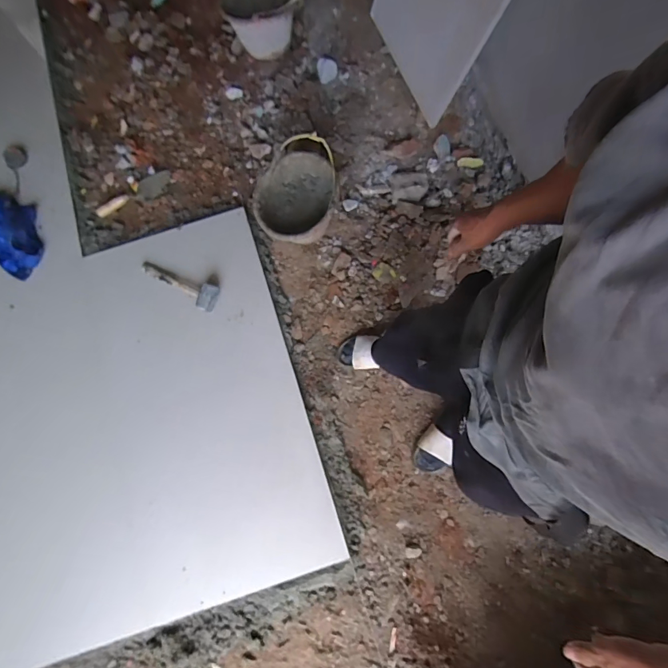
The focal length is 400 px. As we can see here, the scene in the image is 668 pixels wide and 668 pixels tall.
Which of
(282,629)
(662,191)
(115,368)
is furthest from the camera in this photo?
(115,368)

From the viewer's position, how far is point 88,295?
1.36 metres

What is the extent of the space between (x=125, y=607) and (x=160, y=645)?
0.473 ft

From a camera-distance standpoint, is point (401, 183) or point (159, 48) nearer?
point (401, 183)

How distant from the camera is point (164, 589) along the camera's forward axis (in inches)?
45.64

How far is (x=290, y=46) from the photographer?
5.283 feet

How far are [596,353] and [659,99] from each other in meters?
0.14

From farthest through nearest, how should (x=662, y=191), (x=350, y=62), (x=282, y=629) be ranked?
1. (x=350, y=62)
2. (x=282, y=629)
3. (x=662, y=191)

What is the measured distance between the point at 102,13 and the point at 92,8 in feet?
0.19

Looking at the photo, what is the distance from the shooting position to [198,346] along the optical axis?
4.356 feet

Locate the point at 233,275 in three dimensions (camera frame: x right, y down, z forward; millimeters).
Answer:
(-343, -199, 1347)

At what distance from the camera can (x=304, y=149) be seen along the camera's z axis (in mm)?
1220

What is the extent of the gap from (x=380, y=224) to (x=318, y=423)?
72.3 centimetres

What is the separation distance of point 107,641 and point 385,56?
7.129 feet

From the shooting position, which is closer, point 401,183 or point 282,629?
point 282,629

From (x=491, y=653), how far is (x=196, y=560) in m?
0.86

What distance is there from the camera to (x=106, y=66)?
1.68 metres

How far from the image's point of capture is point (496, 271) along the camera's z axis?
136.1 centimetres

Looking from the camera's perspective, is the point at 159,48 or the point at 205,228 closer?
the point at 205,228

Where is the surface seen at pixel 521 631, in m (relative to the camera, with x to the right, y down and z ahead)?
(0.519, 0.824, 1.110)

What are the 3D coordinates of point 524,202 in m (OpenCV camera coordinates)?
(0.234, -0.162, 0.483)

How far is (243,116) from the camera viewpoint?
154.3cm

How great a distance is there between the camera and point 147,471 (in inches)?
49.12
